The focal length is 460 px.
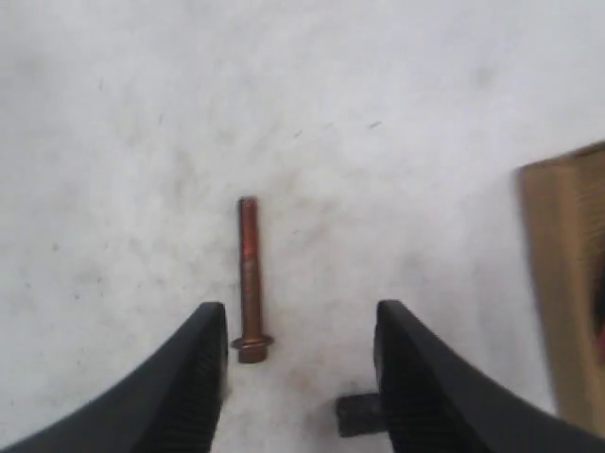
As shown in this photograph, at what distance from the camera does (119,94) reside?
0.572ft

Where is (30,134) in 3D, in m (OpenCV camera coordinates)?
(-0.102, -0.027, 0.174)

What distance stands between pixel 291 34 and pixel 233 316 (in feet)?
0.377

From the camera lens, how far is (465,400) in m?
0.073

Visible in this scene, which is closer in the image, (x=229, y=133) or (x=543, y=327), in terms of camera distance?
(x=229, y=133)

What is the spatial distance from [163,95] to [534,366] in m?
0.196

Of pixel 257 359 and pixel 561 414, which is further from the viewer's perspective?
pixel 561 414

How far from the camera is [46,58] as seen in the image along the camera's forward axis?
0.170 m

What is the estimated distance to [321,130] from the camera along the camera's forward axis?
7.21 inches

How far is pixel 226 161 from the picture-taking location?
182 millimetres

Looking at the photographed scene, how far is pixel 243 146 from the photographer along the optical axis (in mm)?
182

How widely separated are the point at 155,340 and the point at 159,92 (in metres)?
0.100

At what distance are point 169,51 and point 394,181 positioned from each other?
0.330ft

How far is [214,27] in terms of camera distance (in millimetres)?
172

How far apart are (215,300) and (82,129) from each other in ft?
0.276

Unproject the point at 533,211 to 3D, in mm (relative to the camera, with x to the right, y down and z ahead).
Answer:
(95, 3, 193)

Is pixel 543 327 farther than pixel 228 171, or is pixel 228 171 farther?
pixel 543 327

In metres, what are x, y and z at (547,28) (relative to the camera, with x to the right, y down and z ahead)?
(0.096, -0.069, 0.182)

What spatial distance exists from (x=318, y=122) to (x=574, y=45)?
0.347 feet

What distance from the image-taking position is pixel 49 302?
18.6 cm

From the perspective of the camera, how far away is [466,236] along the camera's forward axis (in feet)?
0.643
